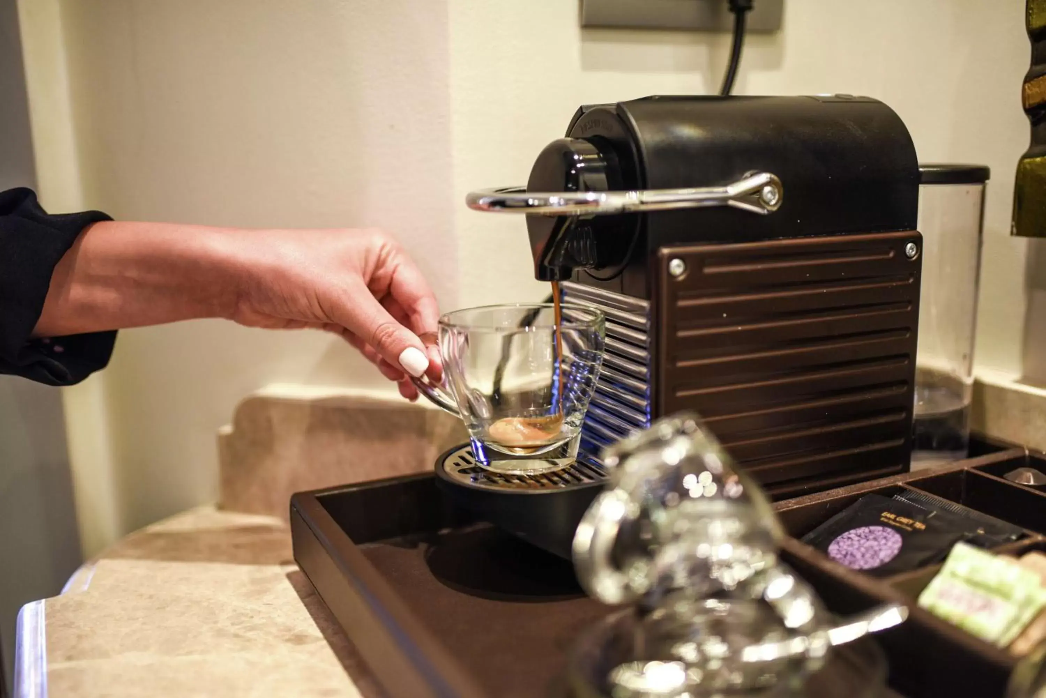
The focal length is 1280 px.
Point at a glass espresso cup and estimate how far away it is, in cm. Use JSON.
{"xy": [520, 381], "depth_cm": 67.0}
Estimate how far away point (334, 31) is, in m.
0.816
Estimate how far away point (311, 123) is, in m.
0.834
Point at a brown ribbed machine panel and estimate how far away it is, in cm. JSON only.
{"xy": [794, 353], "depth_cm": 66.4}
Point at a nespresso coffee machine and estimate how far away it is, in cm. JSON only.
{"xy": [729, 287], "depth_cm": 64.2}
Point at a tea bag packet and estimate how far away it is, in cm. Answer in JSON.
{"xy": [905, 532], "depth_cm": 63.8}
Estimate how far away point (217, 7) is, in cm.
82.5
